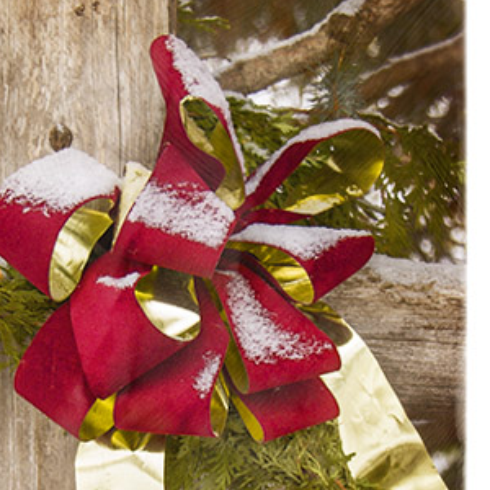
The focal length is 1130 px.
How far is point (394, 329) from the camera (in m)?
0.926
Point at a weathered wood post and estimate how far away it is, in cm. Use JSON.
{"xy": [26, 477], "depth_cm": 88.2}
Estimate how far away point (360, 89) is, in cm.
92.2
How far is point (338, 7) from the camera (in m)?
0.913
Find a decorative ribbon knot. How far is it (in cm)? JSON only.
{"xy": [182, 275], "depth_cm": 81.4}
